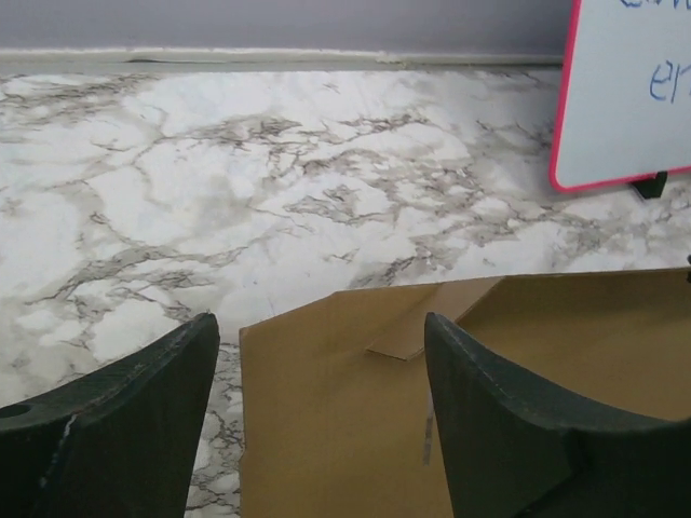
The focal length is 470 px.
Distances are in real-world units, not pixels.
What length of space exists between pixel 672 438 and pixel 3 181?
1.425 feet

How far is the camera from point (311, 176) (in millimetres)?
432

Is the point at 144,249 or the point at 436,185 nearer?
the point at 144,249

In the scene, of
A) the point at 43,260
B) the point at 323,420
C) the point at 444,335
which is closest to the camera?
the point at 444,335

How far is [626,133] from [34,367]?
564 mm

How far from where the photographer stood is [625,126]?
0.478 meters

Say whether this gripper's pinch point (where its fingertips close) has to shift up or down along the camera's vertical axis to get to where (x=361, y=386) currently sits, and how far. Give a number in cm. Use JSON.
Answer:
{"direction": "down", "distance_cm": 5.8}

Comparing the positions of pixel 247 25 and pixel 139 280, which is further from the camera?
pixel 247 25

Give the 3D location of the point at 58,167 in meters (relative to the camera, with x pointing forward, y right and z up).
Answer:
(0.372, -0.230, 0.073)

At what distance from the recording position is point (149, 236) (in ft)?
1.197

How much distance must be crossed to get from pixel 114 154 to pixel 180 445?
0.344m

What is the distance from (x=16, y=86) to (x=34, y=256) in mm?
167

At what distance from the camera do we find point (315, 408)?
0.285 meters

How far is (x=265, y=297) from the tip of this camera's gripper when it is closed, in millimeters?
225

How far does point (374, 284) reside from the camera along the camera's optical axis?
39.7 cm

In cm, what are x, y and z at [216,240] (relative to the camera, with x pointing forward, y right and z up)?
(37.8, -10.5, 1.5)

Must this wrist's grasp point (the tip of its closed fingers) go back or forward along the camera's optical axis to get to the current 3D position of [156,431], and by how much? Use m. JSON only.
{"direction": "back", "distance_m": 0.051}

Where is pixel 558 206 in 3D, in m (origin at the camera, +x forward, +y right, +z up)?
(0.497, 0.226, 0.056)

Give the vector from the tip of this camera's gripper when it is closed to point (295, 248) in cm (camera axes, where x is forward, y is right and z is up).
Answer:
(24.4, -3.4, 2.9)

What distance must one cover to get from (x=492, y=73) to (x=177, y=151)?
39.1 centimetres

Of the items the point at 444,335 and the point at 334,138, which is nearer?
the point at 444,335

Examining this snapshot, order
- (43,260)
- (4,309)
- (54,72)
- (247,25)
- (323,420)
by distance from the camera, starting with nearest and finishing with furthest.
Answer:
(323,420)
(4,309)
(43,260)
(54,72)
(247,25)

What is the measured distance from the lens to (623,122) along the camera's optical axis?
0.476m

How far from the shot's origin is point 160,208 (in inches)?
14.88

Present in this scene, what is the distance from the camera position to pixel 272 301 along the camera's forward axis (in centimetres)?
36.6

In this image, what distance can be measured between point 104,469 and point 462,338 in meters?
0.082

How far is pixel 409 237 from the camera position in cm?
42.8
